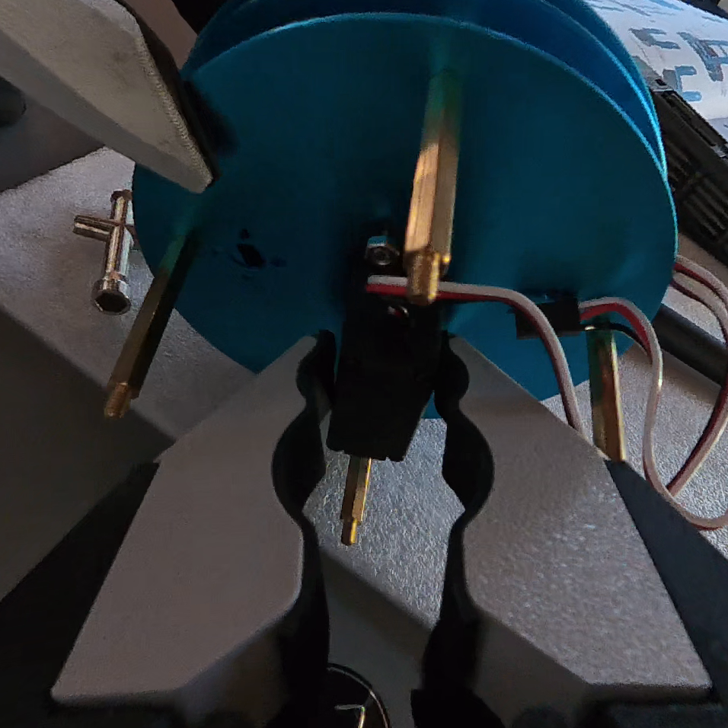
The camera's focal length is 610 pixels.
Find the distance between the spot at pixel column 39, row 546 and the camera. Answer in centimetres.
14.5 cm.
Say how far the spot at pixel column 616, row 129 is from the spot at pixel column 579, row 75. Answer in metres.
0.012 m.
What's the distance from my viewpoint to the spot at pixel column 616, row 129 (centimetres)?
10.7 cm.
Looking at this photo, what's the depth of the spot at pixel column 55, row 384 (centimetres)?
16.9 cm.
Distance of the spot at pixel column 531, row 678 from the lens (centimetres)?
6.5 cm.
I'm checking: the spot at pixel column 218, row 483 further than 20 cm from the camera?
No.
